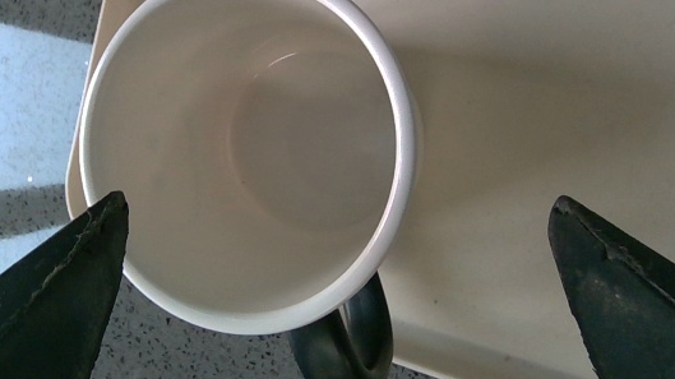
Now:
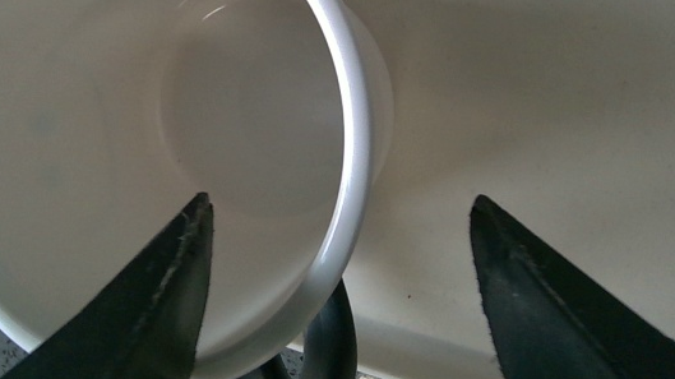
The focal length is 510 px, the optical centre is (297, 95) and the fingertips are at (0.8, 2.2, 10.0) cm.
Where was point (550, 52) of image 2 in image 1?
[552, 99]
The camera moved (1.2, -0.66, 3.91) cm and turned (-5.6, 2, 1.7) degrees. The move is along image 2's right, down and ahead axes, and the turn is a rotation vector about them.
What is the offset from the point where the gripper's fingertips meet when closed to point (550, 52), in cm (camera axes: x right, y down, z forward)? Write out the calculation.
In image 1: (552, 99)
Lens distortion: small
Corrected for the turn = (552, 99) rotated by (5.6, -2, -1.7) degrees = (531, 42)
Disparity in x = 531 - 550 = -19 px
Pixels from centre = 531 - 297 = 234 px
Depth = (focal length × move right - pixels from centre × move ahead) / disparity = (510 × 1.2 - 234 × 3.91) / (-19) = (612 - 914.94) / (-19) = -302.94 / (-19) = 15.9 cm
Right of the camera = (x - centre x) × depth / focal length = (550 - 297) × 15.9 / 510 = 7.9 cm
Down from the camera = (y - centre y) × depth / focal length = (52 - 95) × 15.9 / 510 = -1.3 cm
From the fingertips = (right, down, depth) - fingertips = (7.9, -1.3, 15.9) - (0.8, 2.2, 10.0) = (7.1, -3.5, 5.9) cm
Between the fingers? no
